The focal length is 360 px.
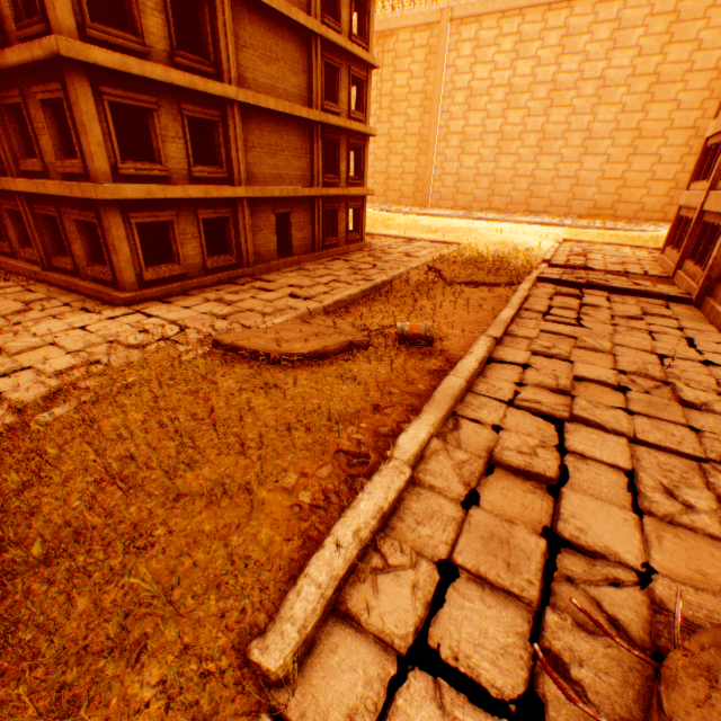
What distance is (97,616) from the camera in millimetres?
2980

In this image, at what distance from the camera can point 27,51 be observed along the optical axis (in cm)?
906

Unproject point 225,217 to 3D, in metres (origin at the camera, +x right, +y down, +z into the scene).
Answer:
(-5.24, -5.54, 14.02)

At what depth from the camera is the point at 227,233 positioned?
14305mm

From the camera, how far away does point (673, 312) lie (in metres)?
10.9

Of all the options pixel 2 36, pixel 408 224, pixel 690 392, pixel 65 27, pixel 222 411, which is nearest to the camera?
pixel 222 411

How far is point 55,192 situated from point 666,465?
15948mm

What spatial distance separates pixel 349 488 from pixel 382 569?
95cm

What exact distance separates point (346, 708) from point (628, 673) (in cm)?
208

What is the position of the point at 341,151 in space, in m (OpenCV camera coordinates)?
(-0.98, -11.07, 19.09)

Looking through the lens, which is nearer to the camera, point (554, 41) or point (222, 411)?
point (222, 411)

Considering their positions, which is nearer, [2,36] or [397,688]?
[397,688]

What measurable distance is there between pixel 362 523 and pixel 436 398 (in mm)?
2702

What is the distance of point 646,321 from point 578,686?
35.2ft

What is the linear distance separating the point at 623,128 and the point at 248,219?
123 ft

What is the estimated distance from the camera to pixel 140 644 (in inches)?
108

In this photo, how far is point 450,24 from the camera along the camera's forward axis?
36.6 meters

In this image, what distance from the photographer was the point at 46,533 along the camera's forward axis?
3.80 metres

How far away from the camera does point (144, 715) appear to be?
242cm

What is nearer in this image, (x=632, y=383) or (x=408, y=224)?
(x=632, y=383)

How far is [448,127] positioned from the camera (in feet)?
131

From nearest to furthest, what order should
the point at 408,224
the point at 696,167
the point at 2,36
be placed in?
the point at 2,36
the point at 696,167
the point at 408,224

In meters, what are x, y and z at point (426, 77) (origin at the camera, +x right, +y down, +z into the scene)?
(7.19, -30.92, 39.34)
